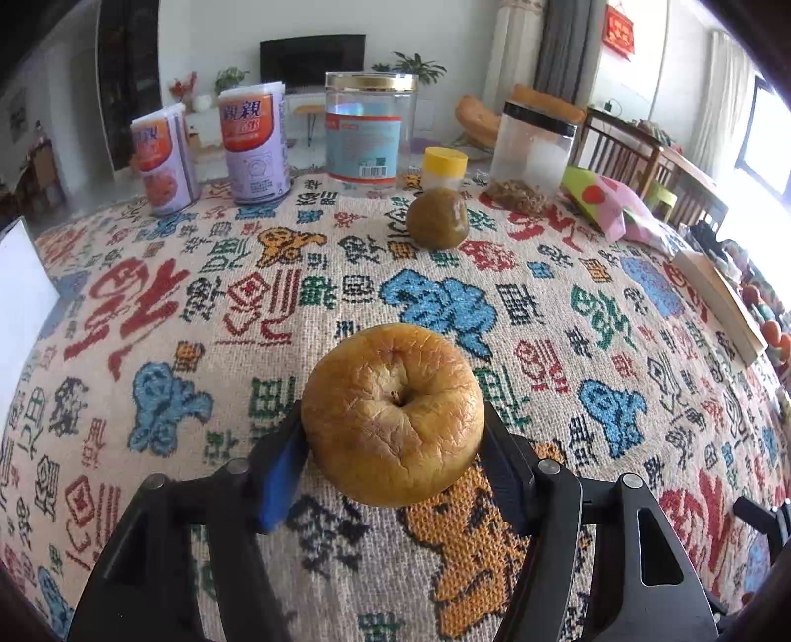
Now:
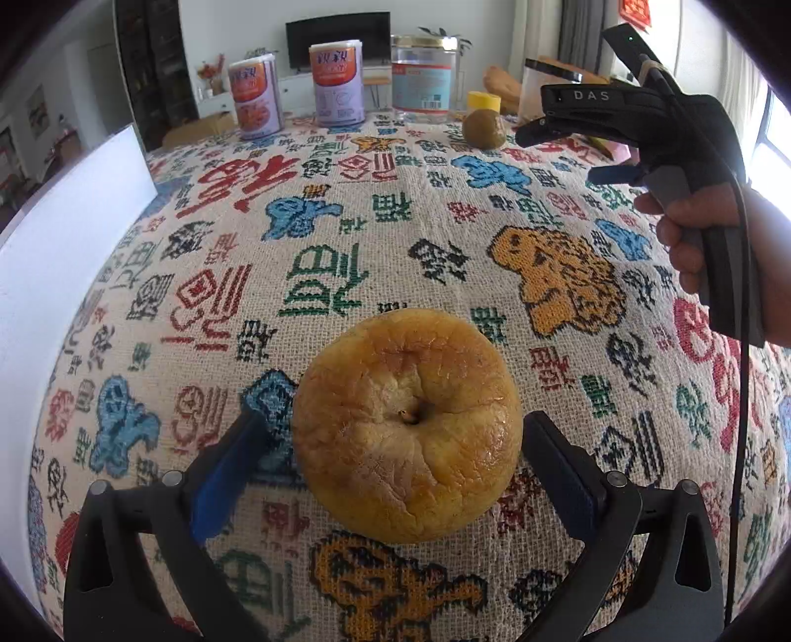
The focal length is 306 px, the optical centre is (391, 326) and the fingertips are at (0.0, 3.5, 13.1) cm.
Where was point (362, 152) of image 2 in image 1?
[263, 266]
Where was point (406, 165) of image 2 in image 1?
[311, 301]
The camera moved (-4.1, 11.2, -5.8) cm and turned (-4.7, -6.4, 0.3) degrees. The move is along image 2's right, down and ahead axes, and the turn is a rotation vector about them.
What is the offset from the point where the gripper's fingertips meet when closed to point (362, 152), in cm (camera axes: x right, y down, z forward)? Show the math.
In image 1: (263, 266)
Lens distortion: too large to triangulate
Depth by eye ≈ 26.7 cm
Right of the camera ≈ -2.8 cm
Down from the camera ≈ -17.3 cm
From the fingertips = (right, down, depth) - fingertips = (-2.8, -17.3, 26.7) - (0.0, 3.5, 13.1) = (-2.8, -20.8, 13.6) cm
Between the fingers? no
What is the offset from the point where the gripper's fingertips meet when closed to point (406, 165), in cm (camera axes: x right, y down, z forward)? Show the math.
In image 1: (311, 301)
Lens distortion: too large to triangulate
Depth by eye ≈ 24.4 cm
Right of the camera ≈ 1.3 cm
Down from the camera ≈ -14.4 cm
From the fingertips = (right, down, depth) - fingertips = (1.3, -14.4, 24.4) - (0.0, 3.5, 13.1) = (1.3, -17.9, 11.3) cm
Between the fingers? no
